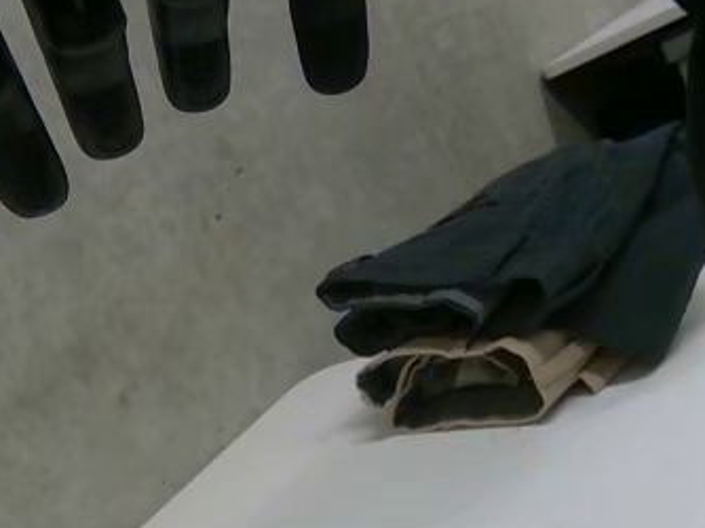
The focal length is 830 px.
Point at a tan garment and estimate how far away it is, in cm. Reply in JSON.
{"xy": [429, 385], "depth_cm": 63.0}
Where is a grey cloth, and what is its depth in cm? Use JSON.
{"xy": [581, 243], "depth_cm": 53.5}
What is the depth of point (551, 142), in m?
1.638
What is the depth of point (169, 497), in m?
0.819
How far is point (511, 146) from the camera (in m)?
1.507
